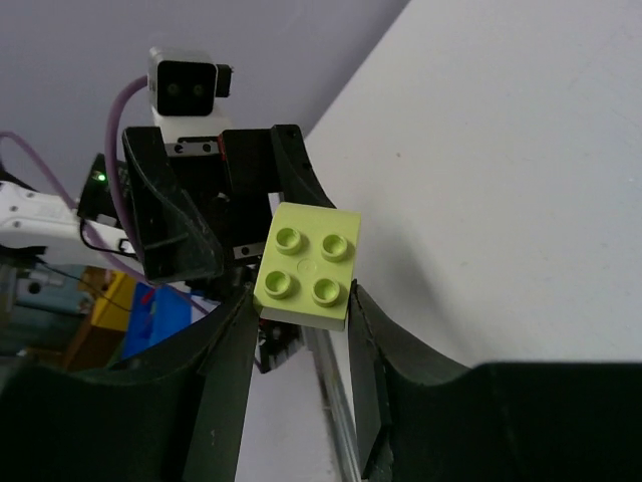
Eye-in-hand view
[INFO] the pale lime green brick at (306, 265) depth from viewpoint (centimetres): 13.9
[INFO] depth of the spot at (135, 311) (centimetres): 106.6
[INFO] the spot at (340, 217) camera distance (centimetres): 14.8
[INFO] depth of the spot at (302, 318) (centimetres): 13.8
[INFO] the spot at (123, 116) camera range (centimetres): 71.4
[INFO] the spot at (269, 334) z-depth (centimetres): 61.0
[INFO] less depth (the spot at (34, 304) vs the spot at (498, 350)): spot at (498, 350)
